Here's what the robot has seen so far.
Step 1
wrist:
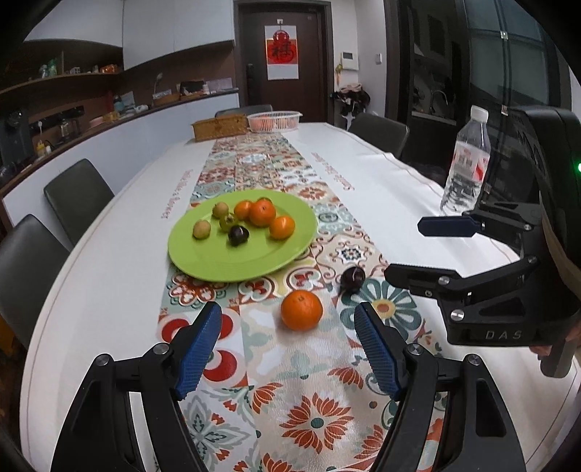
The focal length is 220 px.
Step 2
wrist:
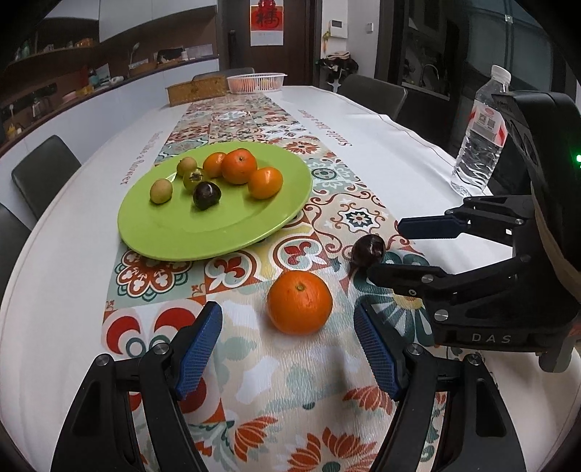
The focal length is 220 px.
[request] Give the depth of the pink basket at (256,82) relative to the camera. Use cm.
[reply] 70.5 centimetres.
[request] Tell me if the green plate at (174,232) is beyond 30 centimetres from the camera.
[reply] No.
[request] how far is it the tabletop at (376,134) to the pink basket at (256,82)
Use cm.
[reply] 59.9 centimetres.
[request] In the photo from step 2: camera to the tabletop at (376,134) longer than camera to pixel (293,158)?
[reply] Yes.
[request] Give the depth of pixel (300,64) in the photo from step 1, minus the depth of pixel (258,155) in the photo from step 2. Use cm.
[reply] 151.0 centimetres.
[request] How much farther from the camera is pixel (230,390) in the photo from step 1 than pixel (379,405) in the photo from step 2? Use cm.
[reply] 5.9 centimetres.
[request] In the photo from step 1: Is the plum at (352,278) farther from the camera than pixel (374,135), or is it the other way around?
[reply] Pixel (374,135).
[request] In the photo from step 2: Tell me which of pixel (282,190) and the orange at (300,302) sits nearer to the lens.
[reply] The orange at (300,302).
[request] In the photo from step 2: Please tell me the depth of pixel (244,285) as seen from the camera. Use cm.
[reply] 16.1 centimetres.
